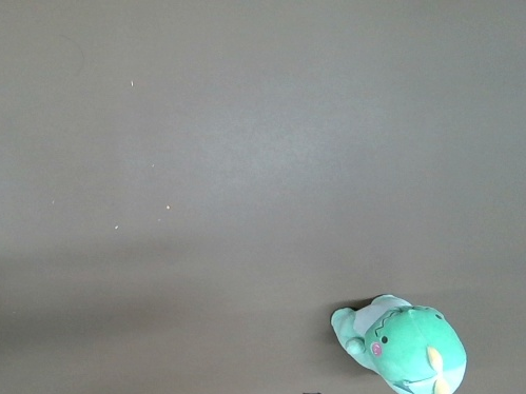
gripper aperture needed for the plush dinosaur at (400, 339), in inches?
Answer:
~3.8 in
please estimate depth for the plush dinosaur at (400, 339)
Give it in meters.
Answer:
~0.448 m
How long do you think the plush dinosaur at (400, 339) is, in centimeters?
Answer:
~14.7 cm
